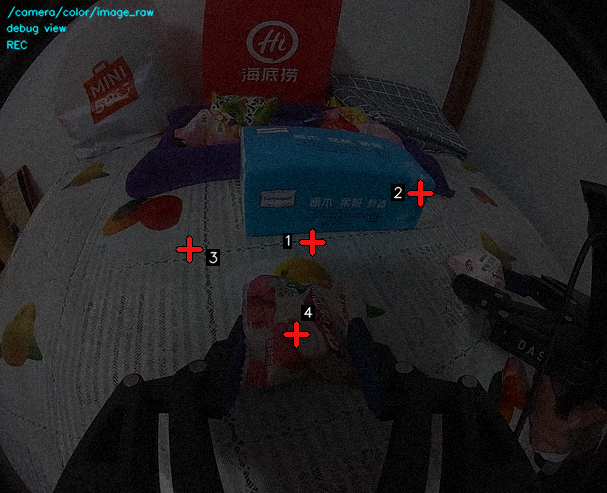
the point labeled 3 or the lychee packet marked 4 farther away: point labeled 3
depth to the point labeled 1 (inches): 6.8
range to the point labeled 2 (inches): 6.6
